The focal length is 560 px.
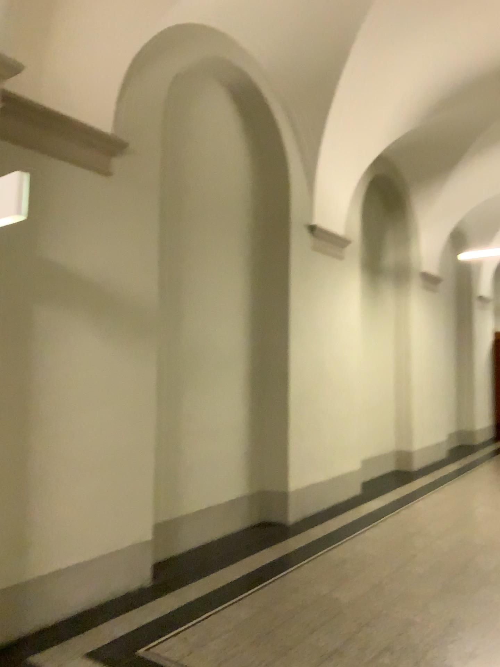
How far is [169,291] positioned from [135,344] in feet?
2.76

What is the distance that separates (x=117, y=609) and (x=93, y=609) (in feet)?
0.48

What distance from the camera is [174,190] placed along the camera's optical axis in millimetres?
4727

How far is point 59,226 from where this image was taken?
11.3ft

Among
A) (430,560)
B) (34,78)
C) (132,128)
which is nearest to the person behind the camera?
(34,78)

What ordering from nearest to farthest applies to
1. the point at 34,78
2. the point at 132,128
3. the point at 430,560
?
the point at 34,78 → the point at 132,128 → the point at 430,560

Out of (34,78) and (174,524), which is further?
(174,524)

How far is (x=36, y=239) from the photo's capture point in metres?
3.31

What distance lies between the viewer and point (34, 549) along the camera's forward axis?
10.6 feet

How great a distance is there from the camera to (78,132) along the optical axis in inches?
139

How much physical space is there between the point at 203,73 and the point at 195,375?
8.70 ft

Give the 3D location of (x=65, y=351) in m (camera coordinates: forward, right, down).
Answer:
(3.45, -1.14, 0.12)

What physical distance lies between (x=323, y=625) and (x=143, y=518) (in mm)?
1395

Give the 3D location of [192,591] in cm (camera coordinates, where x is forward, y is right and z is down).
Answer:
(376, -39, 174)

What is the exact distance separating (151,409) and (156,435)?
0.46m

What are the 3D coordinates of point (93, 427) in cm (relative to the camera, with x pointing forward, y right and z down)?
(362, -101, 62)

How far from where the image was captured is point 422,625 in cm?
334

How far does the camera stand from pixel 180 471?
4.65 metres

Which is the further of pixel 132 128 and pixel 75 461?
pixel 132 128

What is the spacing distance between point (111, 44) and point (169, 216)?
53.5 inches

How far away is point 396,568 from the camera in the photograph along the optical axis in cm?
426

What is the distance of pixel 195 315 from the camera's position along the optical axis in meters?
4.85
